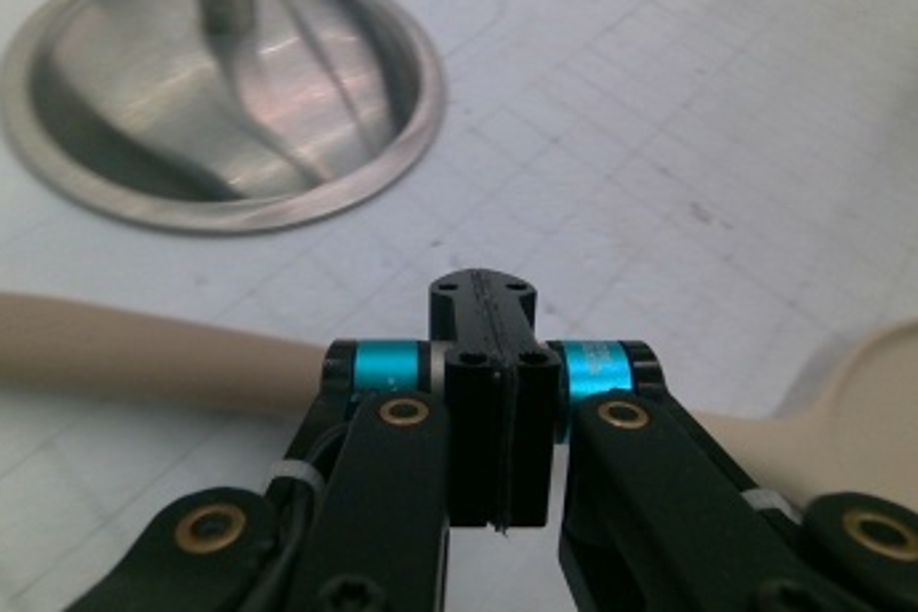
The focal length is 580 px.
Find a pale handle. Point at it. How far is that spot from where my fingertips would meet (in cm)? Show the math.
Where the fingertips would meet: at (469, 331), depth ≈ 11.4 cm
Pale handle: at (30, 339), depth ≈ 12.7 cm
Forward = object depth - fingertip depth = 12.7 - 11.4 = 1.3 cm
Right of the fingertips ≈ -9.6 cm
Down from the fingertips ≈ 0.3 cm
Total distance = √(forward² + right² + down²) = √(1.3² + (-9.6)² + 0.3²) = 9.7 cm
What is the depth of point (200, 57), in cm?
19.5
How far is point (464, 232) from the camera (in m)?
0.180
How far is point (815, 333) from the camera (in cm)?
17.8
